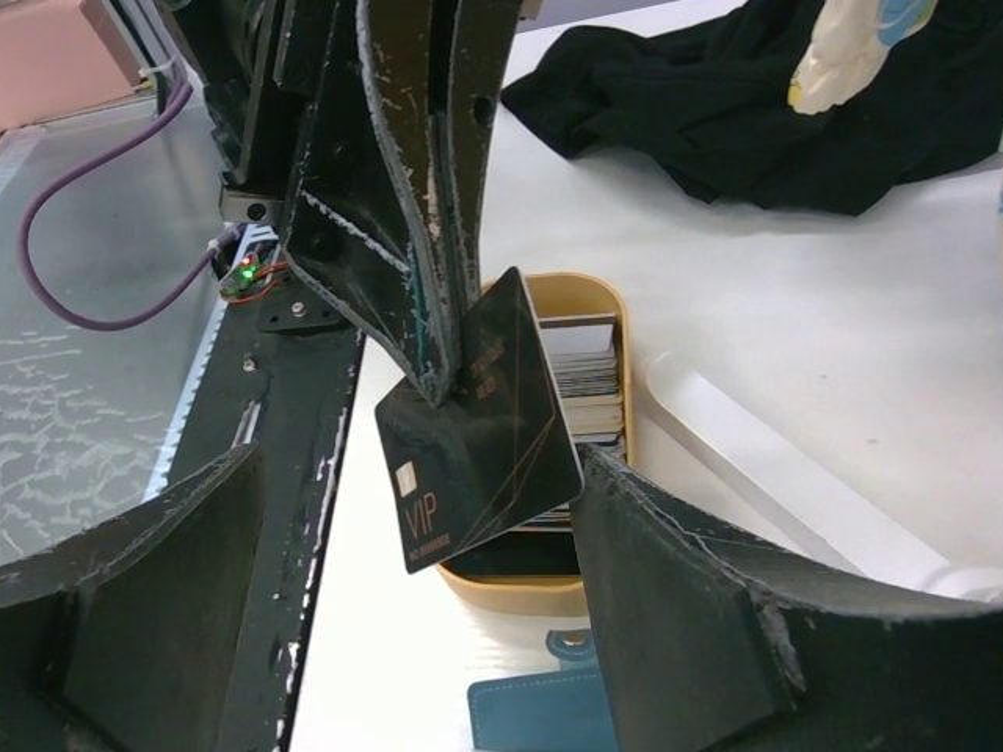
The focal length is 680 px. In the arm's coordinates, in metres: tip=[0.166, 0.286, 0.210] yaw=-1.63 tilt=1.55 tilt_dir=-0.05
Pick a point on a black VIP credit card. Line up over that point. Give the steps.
Black VIP credit card: pixel (477, 453)
Spot straight below the gripper: (444, 517)
Gap right in the image ≈ 0.012 m
Gap up in the image ≈ 0.008 m
Image right, in the arm's axes = (cos(yaw), sin(yaw)) = (cos(-1.63), sin(-1.63)) = (-0.059, -0.998)
Image up, in the arm's axes = (-sin(yaw), cos(yaw)) = (0.998, -0.059)
Move = gap right × image right + gap up × image up = 0.012 × (-0.059, -0.998) + 0.008 × (0.998, -0.059) = (0.007, -0.012) m
Goal = tip + move = (0.166, 0.286) + (0.007, -0.012) = (0.173, 0.274) m
Length of the move = √(0.007² + (-0.012)²) = 0.014 m
Lined up before the move (within 0.02 m)? 0.014 < 0.02, so yes
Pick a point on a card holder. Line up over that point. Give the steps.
Card holder: pixel (524, 594)
Spot straight below the gripper: (444, 517)
Gap right in the image ≈ 0.006 m
Gap up in the image ≈ 0.028 m (measured parallel to the ground, though from here the point appears below the landing spot)
Image right, in the arm's axes = (cos(yaw), sin(yaw)) = (cos(-1.63), sin(-1.63)) = (-0.059, -0.998)
Image up, in the arm's axes = (-sin(yaw), cos(yaw)) = (0.998, -0.059)
Move = gap right × image right + gap up × image up = 0.006 × (-0.059, -0.998) + 0.028 × (0.998, -0.059) = (0.028, -0.008) m
Goal = tip + move = (0.166, 0.286) + (0.028, -0.008) = (0.194, 0.278) m
Length of the move = √(0.028² + (-0.008)²) = 0.029 m
Lined up before the move (within 0.02 m)? 0.029 ≥ 0.02, so no
